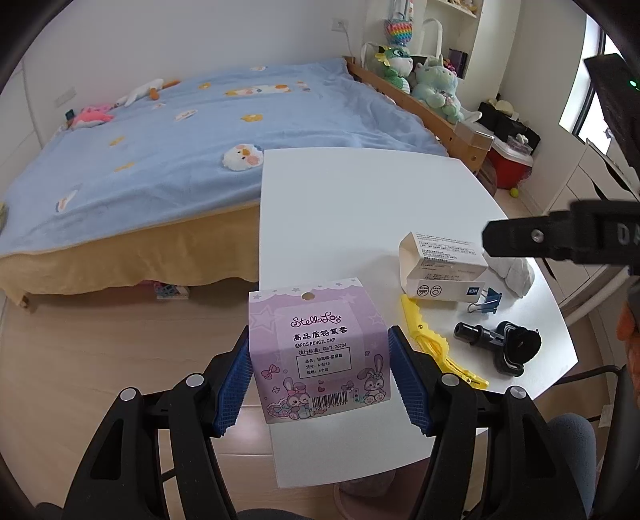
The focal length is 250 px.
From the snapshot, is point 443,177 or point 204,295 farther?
point 204,295

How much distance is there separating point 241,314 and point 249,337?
0.629m

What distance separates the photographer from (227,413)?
0.069 meters

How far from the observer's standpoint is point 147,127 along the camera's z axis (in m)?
0.593

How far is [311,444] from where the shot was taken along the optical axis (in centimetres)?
13.1

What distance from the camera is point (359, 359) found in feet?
0.347

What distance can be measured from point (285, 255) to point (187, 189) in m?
0.300

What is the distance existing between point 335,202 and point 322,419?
0.211m

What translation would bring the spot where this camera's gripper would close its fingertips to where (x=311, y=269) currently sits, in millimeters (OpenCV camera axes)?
(-10, -36, 79)

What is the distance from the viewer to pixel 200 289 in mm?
721

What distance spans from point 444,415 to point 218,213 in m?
0.438

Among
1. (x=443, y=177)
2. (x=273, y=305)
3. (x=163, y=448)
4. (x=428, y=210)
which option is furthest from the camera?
(x=163, y=448)

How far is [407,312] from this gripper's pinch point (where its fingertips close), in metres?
0.083

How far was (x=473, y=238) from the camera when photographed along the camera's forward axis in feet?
0.821

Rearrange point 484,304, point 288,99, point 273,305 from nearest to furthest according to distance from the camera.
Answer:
point 273,305, point 484,304, point 288,99

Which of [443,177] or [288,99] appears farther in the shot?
[288,99]

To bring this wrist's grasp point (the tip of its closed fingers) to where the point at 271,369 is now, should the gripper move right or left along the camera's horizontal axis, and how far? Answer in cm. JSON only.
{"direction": "left", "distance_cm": 2.2}

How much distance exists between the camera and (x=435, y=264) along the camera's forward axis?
16.9cm

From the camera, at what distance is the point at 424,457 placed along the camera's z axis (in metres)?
0.125

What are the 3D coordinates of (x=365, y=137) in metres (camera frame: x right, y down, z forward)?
(0.085, -0.269, 0.439)

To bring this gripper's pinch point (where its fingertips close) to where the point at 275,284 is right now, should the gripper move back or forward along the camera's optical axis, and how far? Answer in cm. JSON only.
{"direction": "forward", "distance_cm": 6.8}

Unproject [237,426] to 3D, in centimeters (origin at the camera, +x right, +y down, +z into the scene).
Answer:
(-21.8, 39.5, 50.8)

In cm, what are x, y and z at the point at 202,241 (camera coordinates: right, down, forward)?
(-24.1, -5.9, 45.0)

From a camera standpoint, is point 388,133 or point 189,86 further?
point 189,86

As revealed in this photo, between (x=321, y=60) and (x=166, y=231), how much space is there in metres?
1.233

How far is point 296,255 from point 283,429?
0.143 meters

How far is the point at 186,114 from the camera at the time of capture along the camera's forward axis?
25.04 inches
